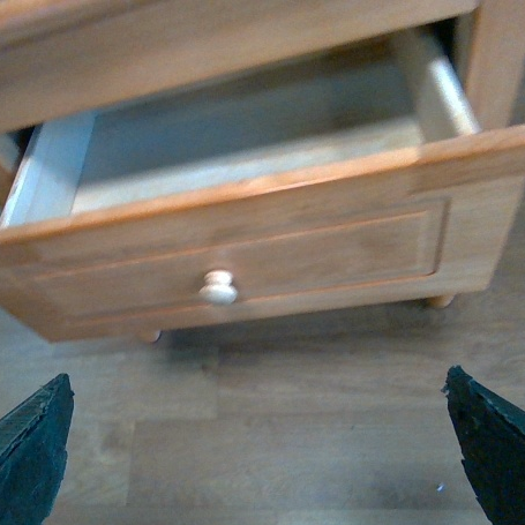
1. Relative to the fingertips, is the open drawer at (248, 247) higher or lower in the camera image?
higher
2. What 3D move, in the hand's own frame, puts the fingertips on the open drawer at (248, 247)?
1.4 centimeters to the right, 6.2 centimeters down, 19.8 centimeters forward
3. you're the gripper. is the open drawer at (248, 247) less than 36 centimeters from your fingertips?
yes
